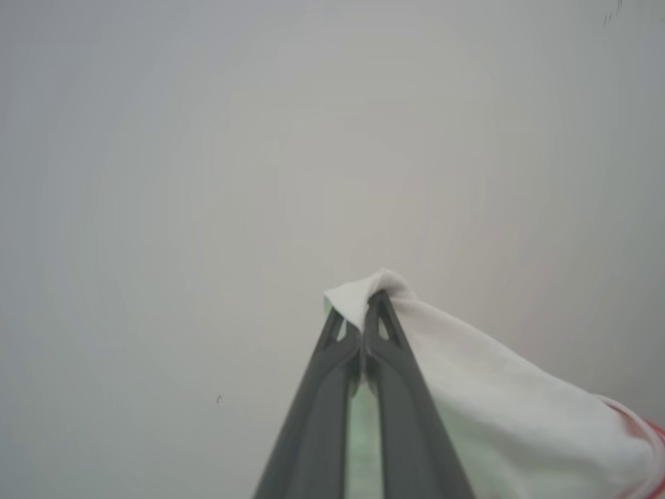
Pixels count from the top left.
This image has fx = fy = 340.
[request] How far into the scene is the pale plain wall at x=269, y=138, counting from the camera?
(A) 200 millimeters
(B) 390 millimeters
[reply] B
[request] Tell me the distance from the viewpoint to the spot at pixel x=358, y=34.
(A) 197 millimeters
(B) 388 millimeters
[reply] B
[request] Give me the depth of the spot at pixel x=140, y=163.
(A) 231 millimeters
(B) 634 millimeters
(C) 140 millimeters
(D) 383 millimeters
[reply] D
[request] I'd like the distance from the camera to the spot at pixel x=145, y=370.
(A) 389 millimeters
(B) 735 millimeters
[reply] A
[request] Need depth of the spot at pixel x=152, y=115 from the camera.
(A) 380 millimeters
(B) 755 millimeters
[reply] A
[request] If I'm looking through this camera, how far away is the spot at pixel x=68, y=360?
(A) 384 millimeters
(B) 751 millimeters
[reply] A
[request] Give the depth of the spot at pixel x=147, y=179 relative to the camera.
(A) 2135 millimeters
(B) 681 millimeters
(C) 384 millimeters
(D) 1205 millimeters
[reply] C
